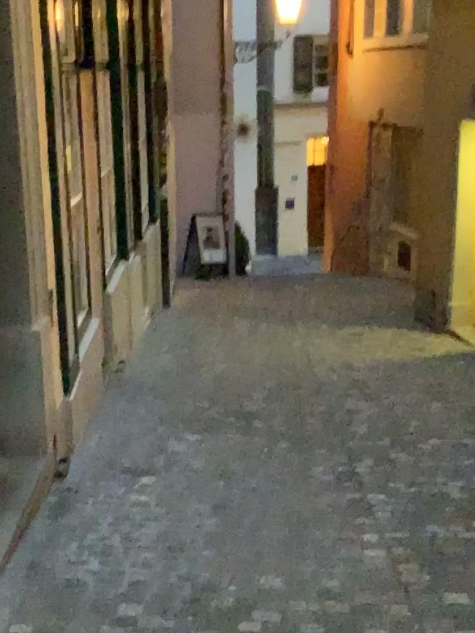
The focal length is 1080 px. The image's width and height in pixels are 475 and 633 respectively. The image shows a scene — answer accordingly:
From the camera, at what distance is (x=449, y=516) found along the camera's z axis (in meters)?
4.36

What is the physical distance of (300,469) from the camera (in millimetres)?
4963

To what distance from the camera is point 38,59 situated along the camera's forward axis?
474 centimetres

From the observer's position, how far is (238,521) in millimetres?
4212

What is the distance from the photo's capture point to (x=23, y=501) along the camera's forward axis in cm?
426
